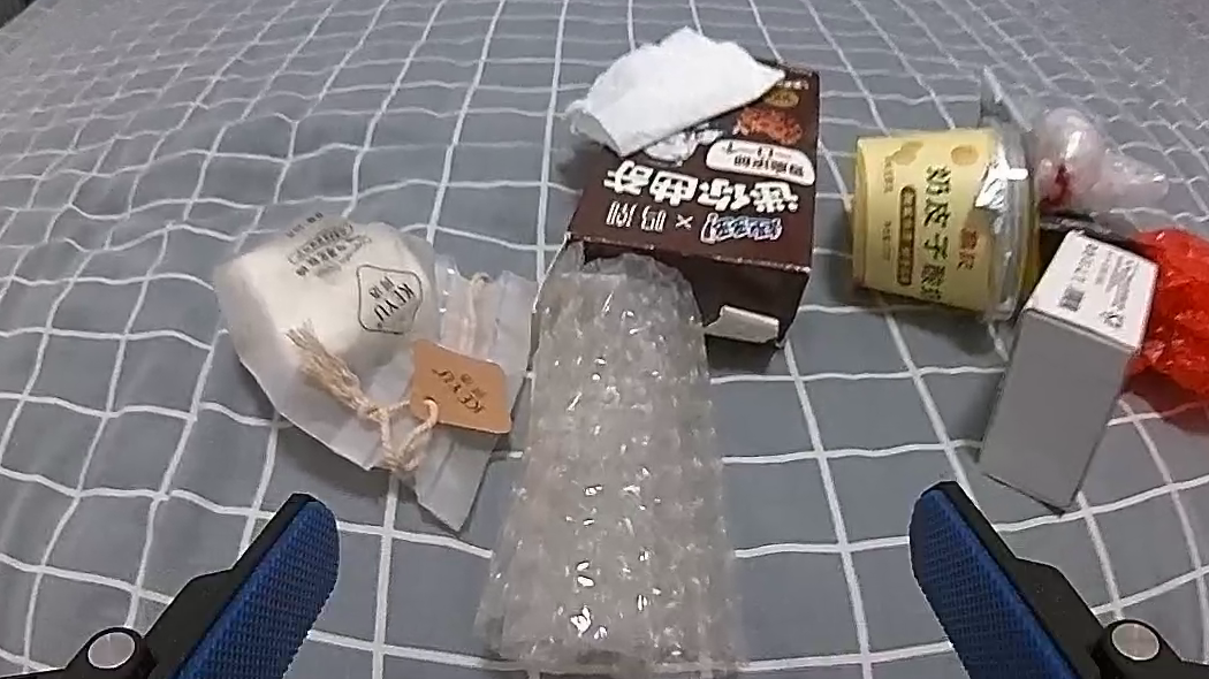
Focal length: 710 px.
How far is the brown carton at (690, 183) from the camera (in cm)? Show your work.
Real size ≈ 9.3 cm
Opposite edges: (588, 158), (814, 215)
Apparent size = sqrt((814 - 588)^2 + (215 - 158)^2) = 233 px
Distance = focal length * real size / apparent size = 710 * 9.3 / 233 = 28.3 cm
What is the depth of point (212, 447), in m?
0.222
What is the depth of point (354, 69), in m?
0.435
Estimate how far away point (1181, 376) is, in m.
0.230
